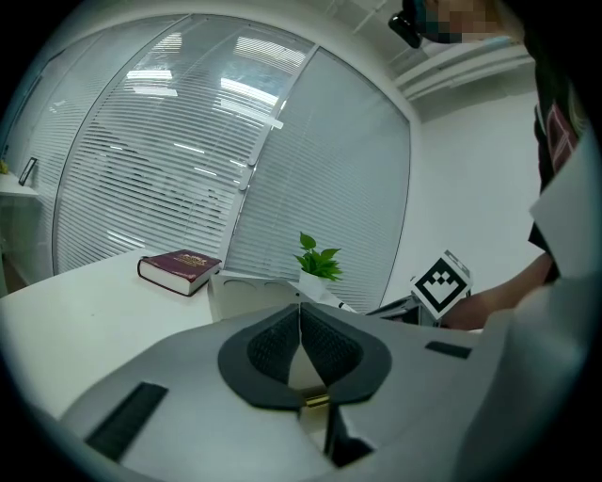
further back: the surface at 197,128 or the surface at 341,326: the surface at 197,128
further back: the surface at 191,200 or the surface at 270,356: the surface at 191,200
the surface at 282,208 depth estimate: 58.1 centimeters
